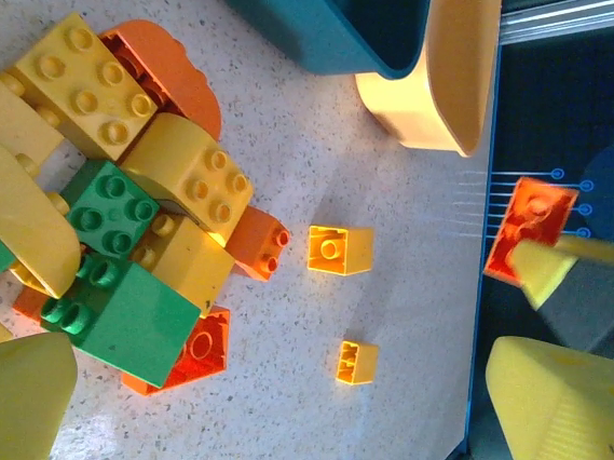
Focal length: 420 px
With the camera looking straight north, which compass direction, west or east, leads from the orange-red lego seen at <539, 208> toward the green lego seen at <112, 213>? -> West
Tap the green brick seen at <119, 313> on its right side, camera view. Does the green brick seen at <119, 313> end up closer or farther, relative to the orange-red lego seen at <539, 208>? -> Farther
Which edge of the photo, right or left, is the green lego seen at <112, 213> farther from? -> Right
Working up from the photo's lower edge, would the green lego seen at <112, 213> be met sooner than the green brick seen at <119, 313>? -> No
